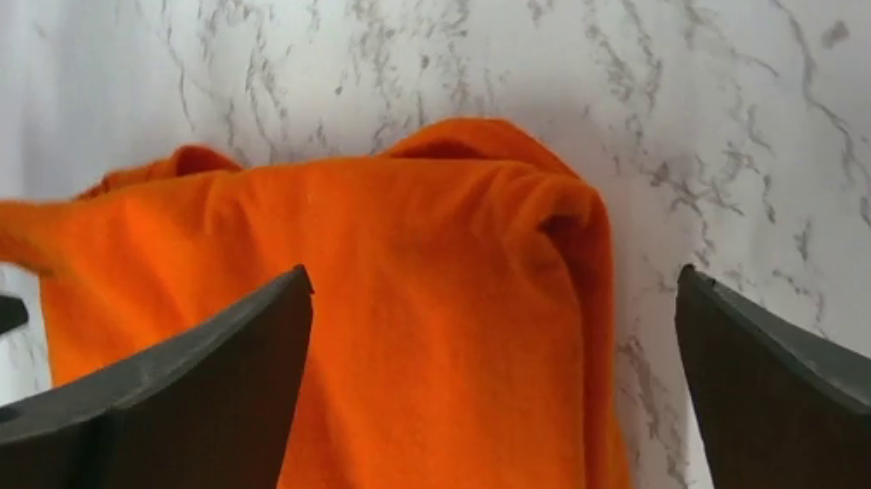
What is the current distance between the fingertips and the orange cloth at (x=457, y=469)?
Options: 8 centimeters | 6 centimeters | 12 centimeters
Answer: 6 centimeters
